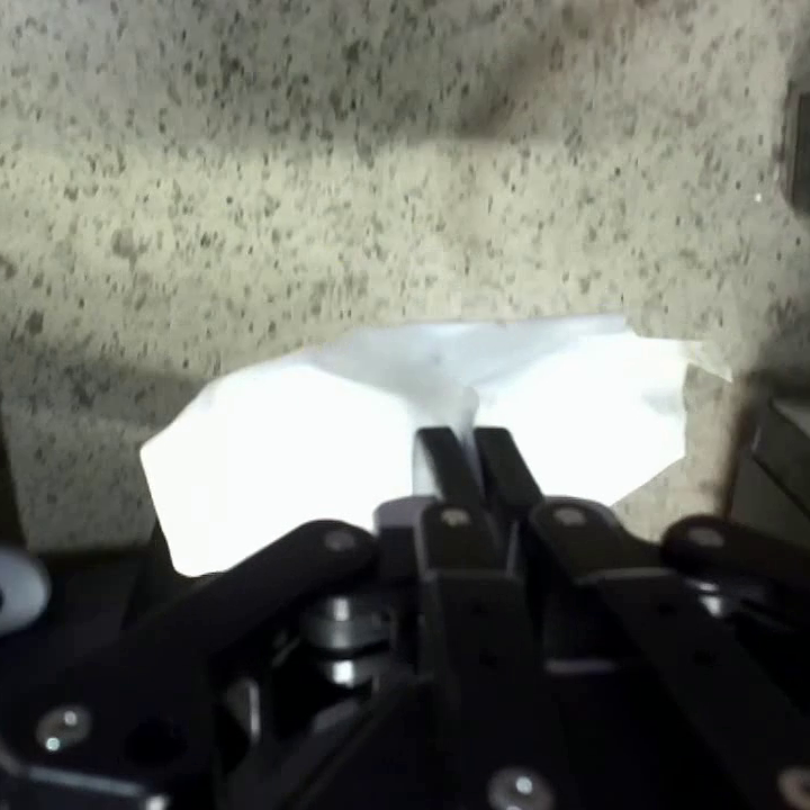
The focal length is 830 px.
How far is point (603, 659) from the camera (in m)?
0.101
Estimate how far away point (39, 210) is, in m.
0.354
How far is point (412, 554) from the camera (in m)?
0.123
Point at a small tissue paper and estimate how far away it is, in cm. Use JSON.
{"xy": [284, 461], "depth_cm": 19.5}
